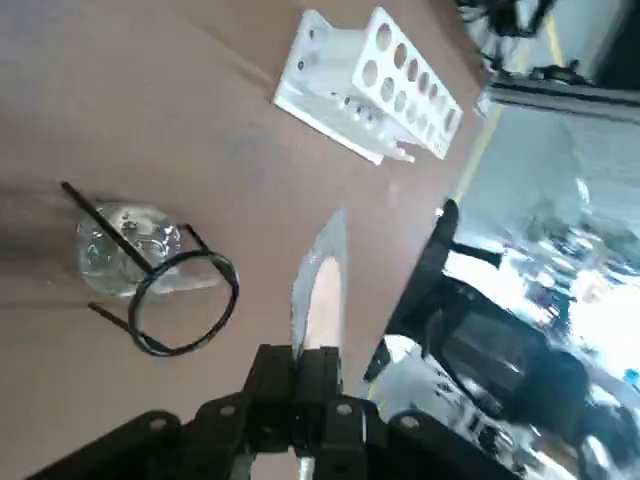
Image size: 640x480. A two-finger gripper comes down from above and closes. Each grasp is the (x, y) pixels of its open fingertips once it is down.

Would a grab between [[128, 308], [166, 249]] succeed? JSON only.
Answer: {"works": false, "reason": "too_narrow"}

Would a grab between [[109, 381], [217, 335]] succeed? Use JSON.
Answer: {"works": false, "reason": "misses"}

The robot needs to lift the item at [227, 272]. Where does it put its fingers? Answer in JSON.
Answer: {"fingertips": [[117, 331], [211, 241]]}

